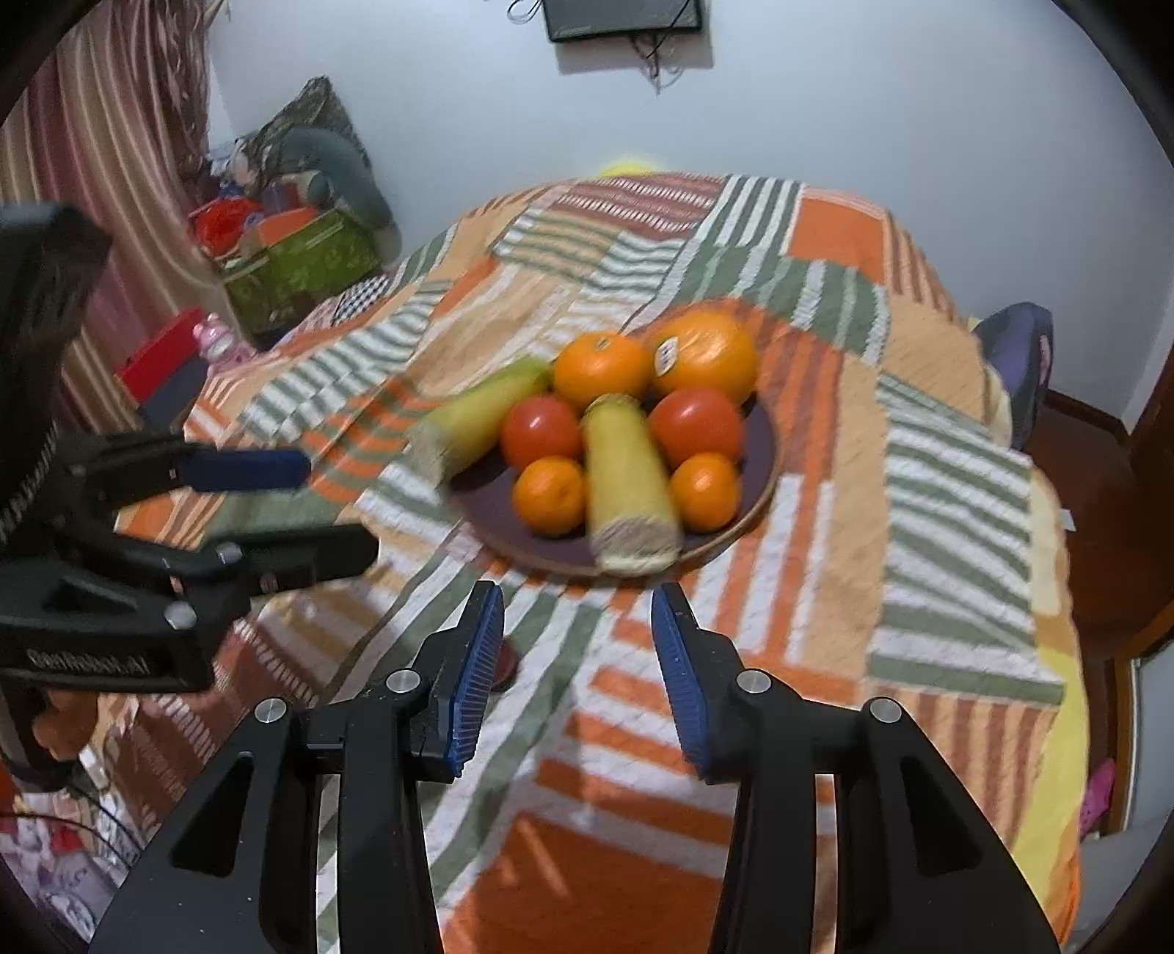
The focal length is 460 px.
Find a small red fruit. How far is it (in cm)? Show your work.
Position in the image: (540, 425)
Edge pixels: (499, 440), (577, 422)
Span in the image = √((577 - 499)² + (440 - 422)²) = 80 px
Actual span ≈ 4.3 cm
Distance = focal length × actual span / span in the image = 460 × 4.3 / 80 = 24.7 cm
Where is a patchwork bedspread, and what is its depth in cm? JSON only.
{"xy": [902, 564], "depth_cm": 17.6}
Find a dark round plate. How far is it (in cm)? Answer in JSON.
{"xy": [483, 492], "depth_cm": 25.3}
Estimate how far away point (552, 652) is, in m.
0.190
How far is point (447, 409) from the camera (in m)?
0.235
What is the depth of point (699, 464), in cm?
19.8
